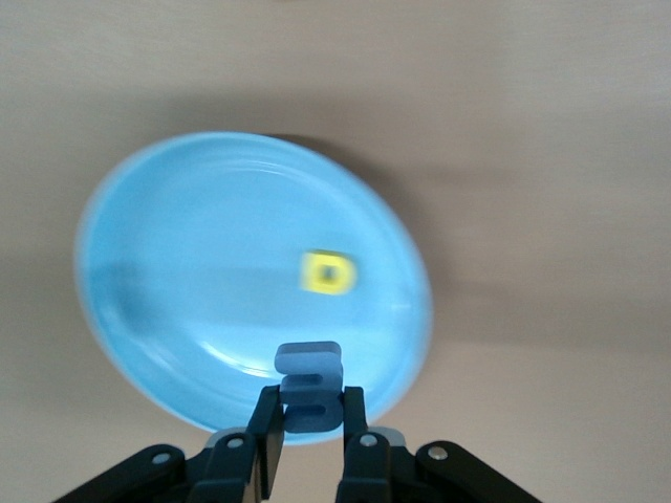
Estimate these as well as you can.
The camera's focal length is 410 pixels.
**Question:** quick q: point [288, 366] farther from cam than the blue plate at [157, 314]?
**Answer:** no

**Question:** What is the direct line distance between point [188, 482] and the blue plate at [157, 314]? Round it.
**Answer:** 17cm

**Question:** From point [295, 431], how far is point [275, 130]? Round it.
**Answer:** 15cm

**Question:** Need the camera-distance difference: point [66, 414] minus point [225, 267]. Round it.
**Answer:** 8cm

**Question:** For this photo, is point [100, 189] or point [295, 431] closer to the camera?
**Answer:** point [295, 431]

